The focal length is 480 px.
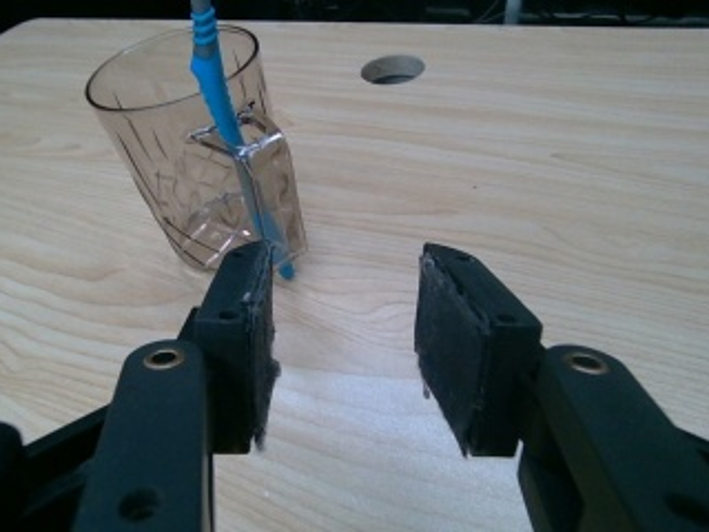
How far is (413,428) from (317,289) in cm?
8.3

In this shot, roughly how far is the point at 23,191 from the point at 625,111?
1.347ft

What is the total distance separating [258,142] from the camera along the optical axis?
0.178m

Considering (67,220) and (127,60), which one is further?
(67,220)

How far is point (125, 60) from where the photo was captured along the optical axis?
219 millimetres

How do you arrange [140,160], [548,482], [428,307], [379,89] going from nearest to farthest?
1. [548,482]
2. [428,307]
3. [140,160]
4. [379,89]

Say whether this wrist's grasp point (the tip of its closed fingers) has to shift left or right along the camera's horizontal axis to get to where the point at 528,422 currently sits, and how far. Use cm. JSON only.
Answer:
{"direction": "right", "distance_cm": 2.9}

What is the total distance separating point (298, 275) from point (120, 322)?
9.4 centimetres

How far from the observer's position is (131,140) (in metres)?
0.186

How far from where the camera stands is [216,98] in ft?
0.555

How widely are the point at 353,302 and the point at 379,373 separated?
40mm

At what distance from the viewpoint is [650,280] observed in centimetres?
22.5

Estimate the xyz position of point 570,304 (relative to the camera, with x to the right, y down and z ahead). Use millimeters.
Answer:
(93, 17, 220)

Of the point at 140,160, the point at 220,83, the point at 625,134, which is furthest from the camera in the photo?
the point at 625,134

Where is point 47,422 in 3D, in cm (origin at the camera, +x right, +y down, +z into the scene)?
(-13.7, 7.0, 20.2)

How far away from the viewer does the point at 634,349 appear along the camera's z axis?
0.203 meters

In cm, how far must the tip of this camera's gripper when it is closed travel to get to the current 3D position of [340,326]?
11.2

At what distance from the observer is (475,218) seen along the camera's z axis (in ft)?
0.860

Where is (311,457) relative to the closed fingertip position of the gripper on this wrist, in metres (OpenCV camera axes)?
(-0.014, 0.067, 0.070)

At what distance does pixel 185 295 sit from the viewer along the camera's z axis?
0.799 ft

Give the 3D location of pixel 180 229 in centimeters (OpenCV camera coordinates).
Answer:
(-8.5, -1.8, 22.7)

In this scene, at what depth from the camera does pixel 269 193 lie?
0.195 meters

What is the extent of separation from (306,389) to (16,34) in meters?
0.661

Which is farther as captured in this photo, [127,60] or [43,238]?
[43,238]

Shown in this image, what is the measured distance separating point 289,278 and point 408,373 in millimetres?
79

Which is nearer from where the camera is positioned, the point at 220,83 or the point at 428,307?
the point at 428,307

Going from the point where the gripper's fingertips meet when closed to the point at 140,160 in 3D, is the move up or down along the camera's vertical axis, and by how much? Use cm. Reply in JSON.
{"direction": "up", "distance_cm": 5.1}
